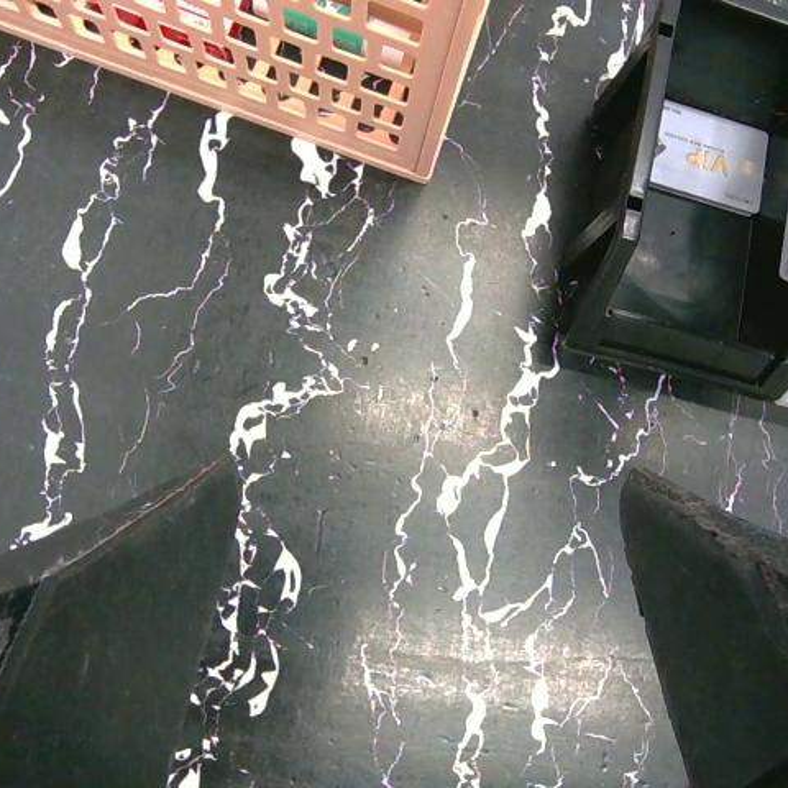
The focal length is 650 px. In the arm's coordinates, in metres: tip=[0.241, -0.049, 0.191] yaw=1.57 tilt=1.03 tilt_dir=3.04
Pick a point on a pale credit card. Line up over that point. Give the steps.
Pale credit card: pixel (711, 156)
Where the gripper would land: (370, 490)
Gap right in the picture ≈ 0.193 m
Gap up in the picture ≈ 0.194 m
Picture right, in the arm's axes = (cos(yaw), sin(yaw)) = (cos(1.57), sin(1.57)) = (0.001, 1.000)
Picture up, in the arm's axes = (-sin(yaw), cos(yaw)) = (-1.000, 0.001)
Move = gap right × picture right + gap up × picture up = 0.193 × (0.001, 1.000) + 0.194 × (-1.000, 0.001) = (-0.194, 0.193) m
Target = tip + move = (0.241, -0.049) + (-0.194, 0.193) = (0.047, 0.144) m
Distance to move = √((-0.194)² + 0.193²) = 0.274 m
Lined up already (within 0.02 m)? 0.274 ≥ 0.02, so no
